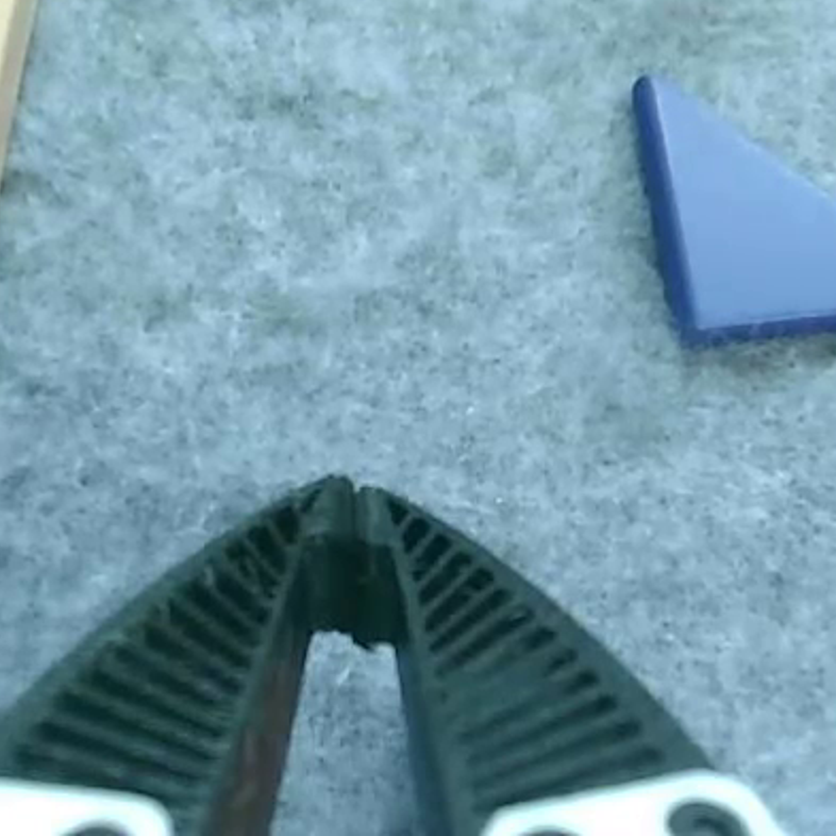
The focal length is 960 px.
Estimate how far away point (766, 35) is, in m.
0.175
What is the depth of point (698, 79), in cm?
17.2
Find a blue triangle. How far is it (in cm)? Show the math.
Position in the image: (766, 256)
Endpoints: (702, 343), (811, 185)
Span in the image = √((811 − 702)² + (343 − 185)²) = 192 px
Actual span ≈ 3.3 cm
Distance from the camera = focal length × actual span ÷ span in the image = 960 × 3.3 ÷ 192 = 16.5 cm
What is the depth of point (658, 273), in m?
0.161
